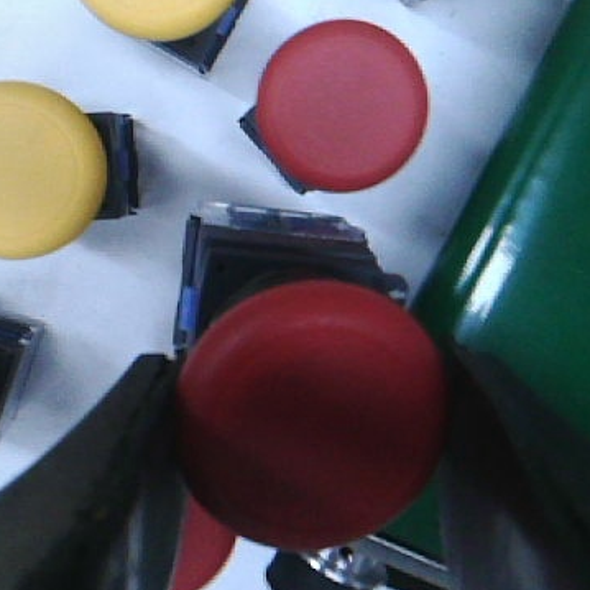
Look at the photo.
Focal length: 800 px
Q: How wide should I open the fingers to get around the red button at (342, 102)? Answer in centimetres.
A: 3.8
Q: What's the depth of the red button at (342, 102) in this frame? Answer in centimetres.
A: 17.6
